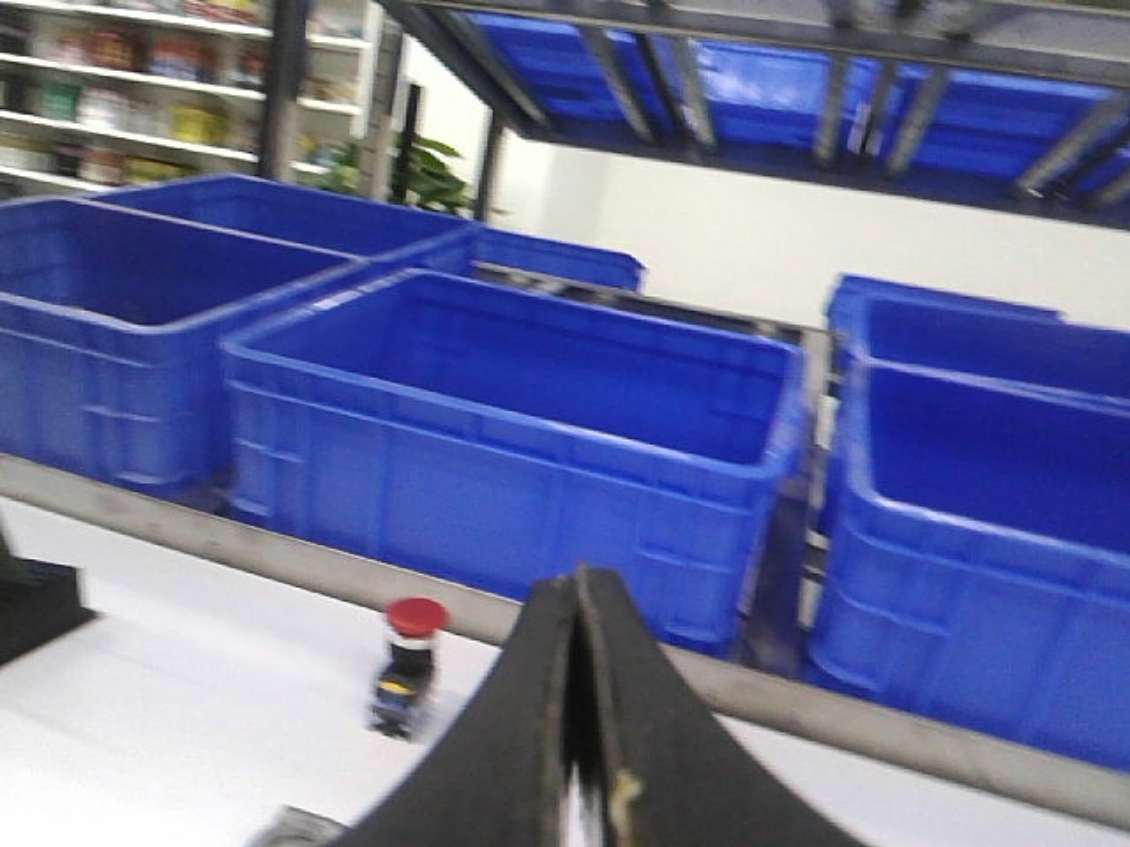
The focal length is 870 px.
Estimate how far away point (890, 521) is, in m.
0.544
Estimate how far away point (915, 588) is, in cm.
55.4
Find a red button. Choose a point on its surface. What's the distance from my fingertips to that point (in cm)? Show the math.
Where the fingertips would meet: pixel (581, 642), depth: about 11.7 cm
Red button: pixel (414, 616), depth: about 51.6 cm
Forward = object depth - fingertip depth = 51.6 - 11.7 = 39.9 cm
Right of the fingertips: about -8.9 cm
Down from the fingertips: about 9.4 cm
Distance = sqrt(forward^2 + right^2 + down^2) = sqrt(39.9^2 + (-8.9)^2 + 9.4^2) = 41.9 cm
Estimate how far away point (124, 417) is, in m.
0.702
